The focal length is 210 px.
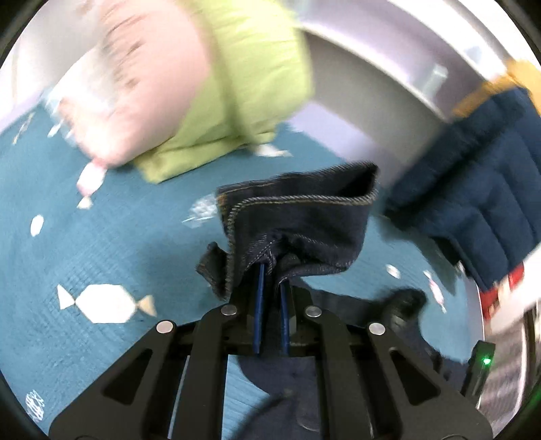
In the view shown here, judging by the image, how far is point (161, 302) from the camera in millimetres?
257

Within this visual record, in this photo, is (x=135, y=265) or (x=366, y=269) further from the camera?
(x=366, y=269)

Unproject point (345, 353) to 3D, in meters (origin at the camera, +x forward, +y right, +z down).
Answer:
(0.053, 0.024, 0.043)

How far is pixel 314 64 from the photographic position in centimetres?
58.9

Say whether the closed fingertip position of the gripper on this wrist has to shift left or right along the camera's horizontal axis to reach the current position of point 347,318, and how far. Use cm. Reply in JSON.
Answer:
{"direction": "right", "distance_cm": 15.8}

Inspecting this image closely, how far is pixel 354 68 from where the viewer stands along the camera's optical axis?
0.54 m

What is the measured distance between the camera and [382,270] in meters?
0.47

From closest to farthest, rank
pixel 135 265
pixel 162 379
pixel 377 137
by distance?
1. pixel 162 379
2. pixel 135 265
3. pixel 377 137

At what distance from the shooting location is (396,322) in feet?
1.15

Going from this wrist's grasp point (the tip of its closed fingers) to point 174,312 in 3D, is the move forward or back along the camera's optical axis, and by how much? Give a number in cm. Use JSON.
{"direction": "forward", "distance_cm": 12.5}

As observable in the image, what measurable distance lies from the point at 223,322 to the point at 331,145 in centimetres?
81.8

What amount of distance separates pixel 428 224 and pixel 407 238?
0.17 meters

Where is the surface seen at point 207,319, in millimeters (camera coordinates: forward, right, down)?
(71, -24, 39)

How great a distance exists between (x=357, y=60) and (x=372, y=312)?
2.510 ft

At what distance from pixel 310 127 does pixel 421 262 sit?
659 millimetres

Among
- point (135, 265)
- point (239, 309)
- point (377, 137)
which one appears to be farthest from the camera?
point (377, 137)

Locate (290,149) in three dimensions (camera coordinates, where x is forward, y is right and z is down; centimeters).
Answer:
(65.1, 6.7, -22.7)

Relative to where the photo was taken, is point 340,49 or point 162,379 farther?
point 340,49

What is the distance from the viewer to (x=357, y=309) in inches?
14.97

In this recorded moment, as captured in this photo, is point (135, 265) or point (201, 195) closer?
point (135, 265)

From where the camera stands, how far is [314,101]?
692 mm

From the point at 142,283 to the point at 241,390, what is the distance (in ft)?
0.70

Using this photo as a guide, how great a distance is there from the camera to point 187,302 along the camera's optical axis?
27.4 centimetres

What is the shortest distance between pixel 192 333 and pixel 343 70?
0.81 meters

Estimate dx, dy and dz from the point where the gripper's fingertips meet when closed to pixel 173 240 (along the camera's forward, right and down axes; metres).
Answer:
(0.193, -0.161, 0.002)

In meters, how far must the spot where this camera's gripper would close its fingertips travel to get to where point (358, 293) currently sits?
0.35

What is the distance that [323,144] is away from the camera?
0.77 meters
